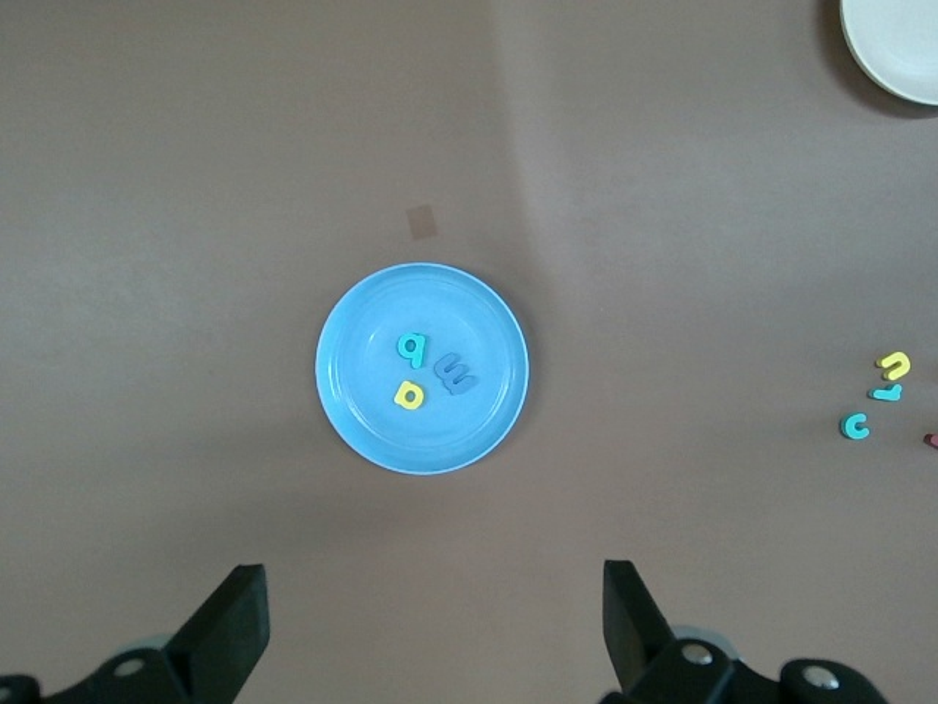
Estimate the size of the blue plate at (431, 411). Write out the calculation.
True size ≈ 19.8 cm
Opposite edges: (316, 381), (527, 355)
Apparent size = √((527 − 316)² + (381 − 355)²) = 213 px
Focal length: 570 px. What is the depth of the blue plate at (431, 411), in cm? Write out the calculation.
Depth = focal length × true size / apparent size = 570 × 19.8 / 213 = 53.0 cm
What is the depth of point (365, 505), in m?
0.56
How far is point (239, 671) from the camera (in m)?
0.13
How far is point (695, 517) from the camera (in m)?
0.56
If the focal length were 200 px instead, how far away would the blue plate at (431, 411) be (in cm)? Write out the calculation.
Depth = focal length × true size / apparent size = 200 × 19.8 / 213 = 18.6 cm
